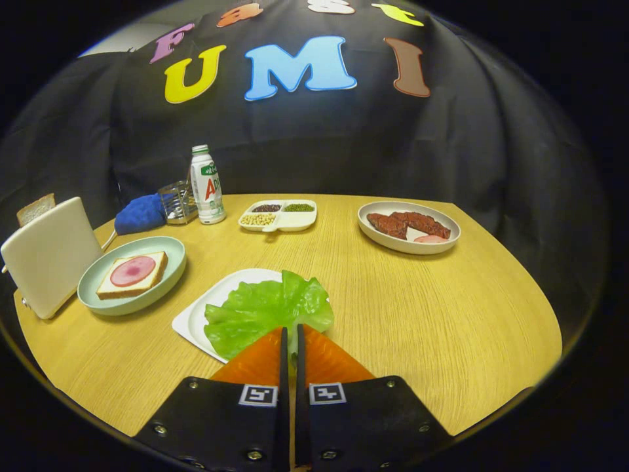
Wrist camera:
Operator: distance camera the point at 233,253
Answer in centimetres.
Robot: 34.9 cm
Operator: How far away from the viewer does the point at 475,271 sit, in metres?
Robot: 0.265 m
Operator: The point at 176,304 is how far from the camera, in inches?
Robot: 8.6 in
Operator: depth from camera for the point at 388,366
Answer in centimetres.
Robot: 14.5 cm
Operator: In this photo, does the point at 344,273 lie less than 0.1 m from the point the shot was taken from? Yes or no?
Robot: no
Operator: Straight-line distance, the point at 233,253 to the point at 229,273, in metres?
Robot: 0.063 m
